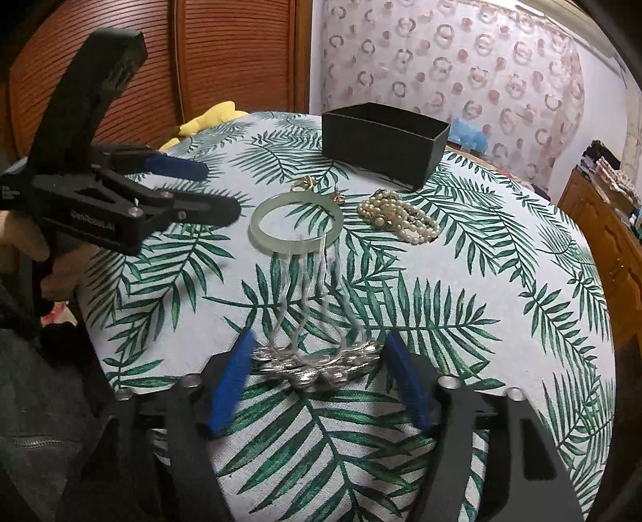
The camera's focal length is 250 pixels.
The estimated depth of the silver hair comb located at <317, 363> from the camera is 4.2 inches.
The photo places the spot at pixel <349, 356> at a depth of 4.3 inches.
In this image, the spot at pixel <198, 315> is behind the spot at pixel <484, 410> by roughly 2.9 inches.
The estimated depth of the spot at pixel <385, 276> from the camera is 6.2 inches.
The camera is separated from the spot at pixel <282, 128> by 14.5 inches.
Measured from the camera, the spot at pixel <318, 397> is 4.2 inches away.
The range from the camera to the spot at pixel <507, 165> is 56.9 inches.
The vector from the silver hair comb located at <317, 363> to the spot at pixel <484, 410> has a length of 2.9 inches.
